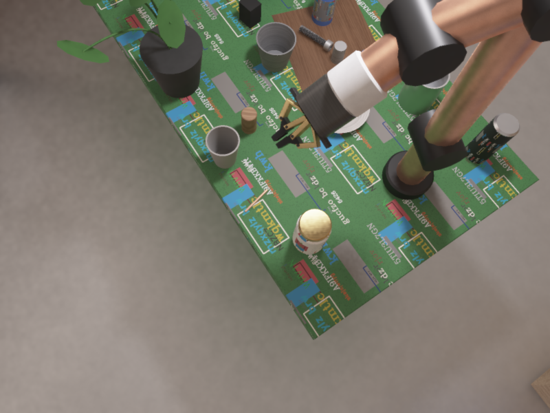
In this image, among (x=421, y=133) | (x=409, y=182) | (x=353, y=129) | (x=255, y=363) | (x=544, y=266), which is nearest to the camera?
(x=421, y=133)

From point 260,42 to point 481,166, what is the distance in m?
0.570

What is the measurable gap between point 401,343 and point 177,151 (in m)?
1.146

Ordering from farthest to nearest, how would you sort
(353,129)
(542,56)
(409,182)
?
(542,56)
(353,129)
(409,182)

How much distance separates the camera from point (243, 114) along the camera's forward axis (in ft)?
3.047

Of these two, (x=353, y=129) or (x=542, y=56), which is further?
(x=542, y=56)

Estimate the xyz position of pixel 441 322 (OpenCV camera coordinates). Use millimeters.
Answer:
(615, 429, 1637)

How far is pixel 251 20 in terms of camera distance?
1.054m

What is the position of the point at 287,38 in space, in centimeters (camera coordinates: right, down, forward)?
(2.9, -38.4, 101.1)

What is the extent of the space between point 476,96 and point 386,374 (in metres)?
1.217

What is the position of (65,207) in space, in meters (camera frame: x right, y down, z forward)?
(-0.810, 0.004, 1.710)

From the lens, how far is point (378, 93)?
1.845ft

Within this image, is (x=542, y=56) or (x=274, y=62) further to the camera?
(x=542, y=56)

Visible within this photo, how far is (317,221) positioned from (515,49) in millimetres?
415

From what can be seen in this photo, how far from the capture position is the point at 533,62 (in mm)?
2052

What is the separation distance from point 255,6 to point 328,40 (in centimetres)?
18.9

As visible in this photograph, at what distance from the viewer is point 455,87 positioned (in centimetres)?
64.1

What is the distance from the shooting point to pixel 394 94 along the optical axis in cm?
103.5

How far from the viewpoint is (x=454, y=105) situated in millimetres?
657

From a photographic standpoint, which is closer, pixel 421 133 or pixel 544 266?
pixel 421 133

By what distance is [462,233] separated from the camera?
3.051ft

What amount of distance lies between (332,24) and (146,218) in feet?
3.342

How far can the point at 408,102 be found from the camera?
99.1 centimetres
